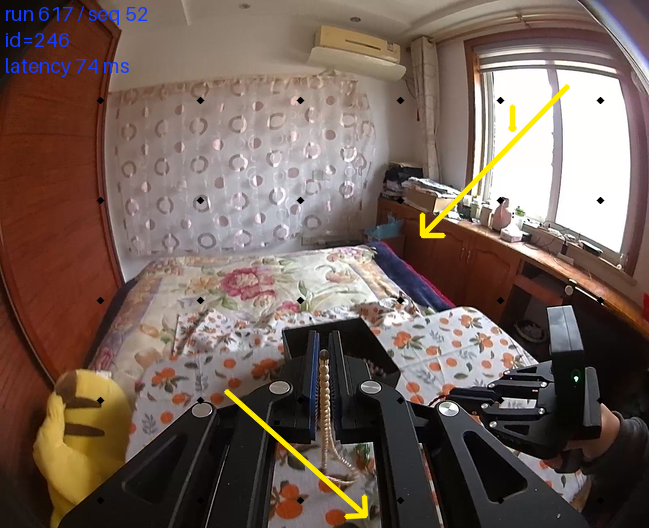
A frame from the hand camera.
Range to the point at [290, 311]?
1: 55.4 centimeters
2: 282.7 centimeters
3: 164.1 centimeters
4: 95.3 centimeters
4: 95.3 centimeters
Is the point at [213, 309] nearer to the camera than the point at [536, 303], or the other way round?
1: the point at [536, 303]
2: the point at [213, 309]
2: the point at [213, 309]
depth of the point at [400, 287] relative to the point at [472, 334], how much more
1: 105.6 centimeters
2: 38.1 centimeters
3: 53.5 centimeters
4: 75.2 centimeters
4: 75.2 centimeters
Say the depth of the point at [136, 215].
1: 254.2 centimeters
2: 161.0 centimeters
2: 161.0 centimeters
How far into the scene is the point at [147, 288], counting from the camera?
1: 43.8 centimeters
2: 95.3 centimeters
2: 95.3 centimeters
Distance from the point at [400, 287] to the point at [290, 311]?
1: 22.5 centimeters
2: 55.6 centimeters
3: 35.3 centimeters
2: 55.6 centimeters
